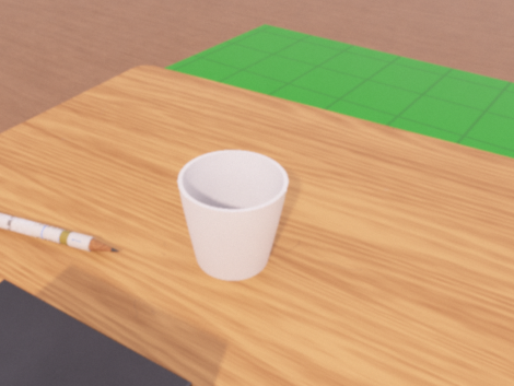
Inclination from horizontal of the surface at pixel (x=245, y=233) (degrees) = 82
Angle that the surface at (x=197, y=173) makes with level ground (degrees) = 84
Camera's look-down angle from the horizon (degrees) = 35
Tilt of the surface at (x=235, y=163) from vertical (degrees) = 6
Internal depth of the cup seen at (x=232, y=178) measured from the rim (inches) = 2.0
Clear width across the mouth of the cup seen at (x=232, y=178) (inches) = 2.1
